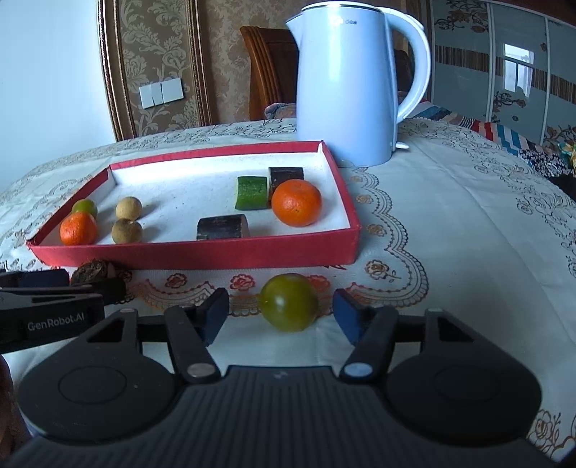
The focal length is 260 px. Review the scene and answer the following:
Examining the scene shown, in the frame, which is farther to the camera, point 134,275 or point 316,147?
point 316,147

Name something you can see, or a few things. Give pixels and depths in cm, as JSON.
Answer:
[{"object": "worktop", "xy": [468, 223], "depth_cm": 22.2}, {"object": "green tomato", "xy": [288, 301], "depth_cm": 14.0}, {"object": "red tray", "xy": [194, 254], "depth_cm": 18.3}]

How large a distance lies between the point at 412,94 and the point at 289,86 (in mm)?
967

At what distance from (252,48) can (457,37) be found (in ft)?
9.664

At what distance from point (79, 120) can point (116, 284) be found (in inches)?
37.82

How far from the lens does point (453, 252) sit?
0.192 m

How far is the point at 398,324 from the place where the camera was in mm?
78

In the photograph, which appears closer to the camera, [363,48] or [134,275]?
[134,275]

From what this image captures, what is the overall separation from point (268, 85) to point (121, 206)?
1039 mm

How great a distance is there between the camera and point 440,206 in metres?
0.250

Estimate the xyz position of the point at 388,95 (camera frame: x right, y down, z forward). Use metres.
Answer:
(0.149, -0.180, 0.313)

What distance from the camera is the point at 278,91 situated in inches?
44.00

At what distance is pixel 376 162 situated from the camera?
348 mm

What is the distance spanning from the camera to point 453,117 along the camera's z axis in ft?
5.300

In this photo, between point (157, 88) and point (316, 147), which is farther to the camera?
point (157, 88)

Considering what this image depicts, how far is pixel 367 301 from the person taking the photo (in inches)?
6.40

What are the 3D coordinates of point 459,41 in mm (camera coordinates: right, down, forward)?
(2178, -2256, 2089)

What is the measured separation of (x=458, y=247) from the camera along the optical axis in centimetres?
19.6
